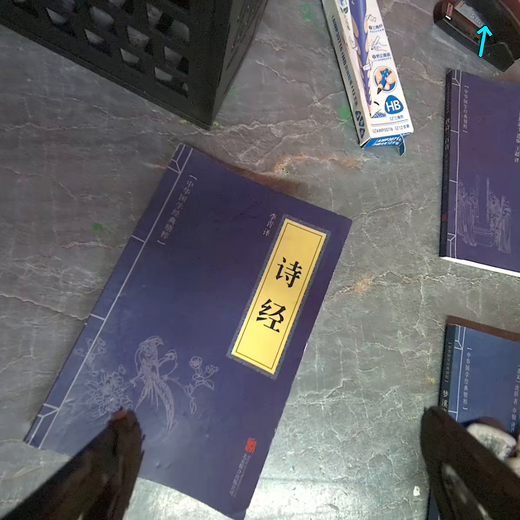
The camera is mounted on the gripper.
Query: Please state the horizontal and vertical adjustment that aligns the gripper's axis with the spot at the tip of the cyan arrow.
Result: Right: 215 millimeters, up: 152 millimeters.
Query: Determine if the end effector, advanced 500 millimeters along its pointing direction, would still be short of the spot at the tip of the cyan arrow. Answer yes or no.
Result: No.
